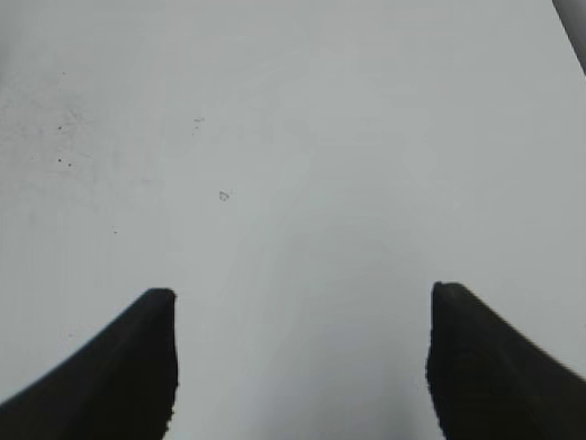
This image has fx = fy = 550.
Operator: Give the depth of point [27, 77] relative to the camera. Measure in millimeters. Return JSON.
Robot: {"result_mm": 493}
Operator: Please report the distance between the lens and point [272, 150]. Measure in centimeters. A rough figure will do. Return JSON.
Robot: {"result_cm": 45}
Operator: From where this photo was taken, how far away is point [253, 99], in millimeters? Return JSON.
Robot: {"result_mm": 480}
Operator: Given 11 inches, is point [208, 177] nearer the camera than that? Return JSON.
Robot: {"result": false}
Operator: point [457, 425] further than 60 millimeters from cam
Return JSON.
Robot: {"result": true}
